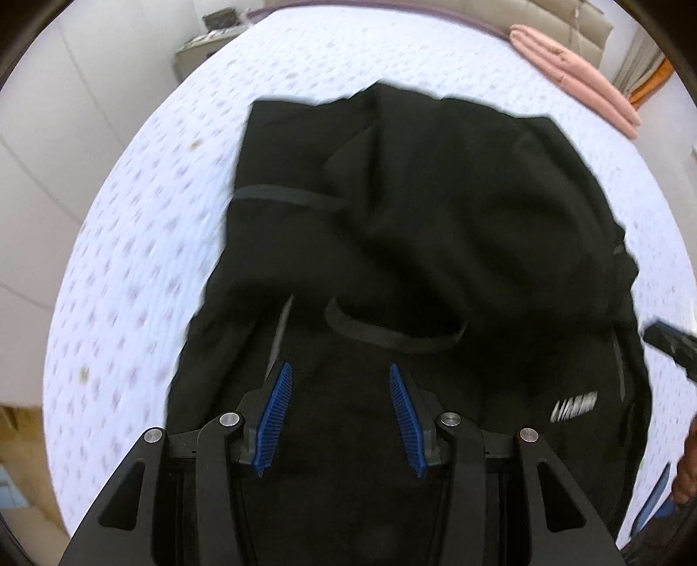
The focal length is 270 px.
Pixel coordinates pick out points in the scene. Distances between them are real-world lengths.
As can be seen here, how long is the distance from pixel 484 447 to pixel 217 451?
0.072 meters

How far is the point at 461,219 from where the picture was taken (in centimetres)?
13.1

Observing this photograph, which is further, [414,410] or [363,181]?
[363,181]

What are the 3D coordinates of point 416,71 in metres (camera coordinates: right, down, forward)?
(0.128, -0.397, 0.337)

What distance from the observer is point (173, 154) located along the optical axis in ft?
0.798

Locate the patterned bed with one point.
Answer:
[131,244]

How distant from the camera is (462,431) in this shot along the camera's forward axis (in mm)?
66

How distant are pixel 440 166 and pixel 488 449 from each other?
0.146 metres

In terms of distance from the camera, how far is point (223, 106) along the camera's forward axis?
0.915 ft

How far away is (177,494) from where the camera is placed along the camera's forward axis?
4.6cm

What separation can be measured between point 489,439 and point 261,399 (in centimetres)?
7.4

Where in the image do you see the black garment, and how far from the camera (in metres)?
(391, 226), 0.130 metres

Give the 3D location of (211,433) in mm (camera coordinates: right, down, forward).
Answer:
(-38, 40, 63)

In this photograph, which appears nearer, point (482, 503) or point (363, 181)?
point (482, 503)

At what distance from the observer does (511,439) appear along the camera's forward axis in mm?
62

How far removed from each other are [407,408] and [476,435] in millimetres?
26

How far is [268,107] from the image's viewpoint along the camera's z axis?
204 millimetres

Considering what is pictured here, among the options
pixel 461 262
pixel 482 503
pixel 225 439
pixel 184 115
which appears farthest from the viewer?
pixel 184 115

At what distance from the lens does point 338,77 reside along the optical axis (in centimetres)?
30.7
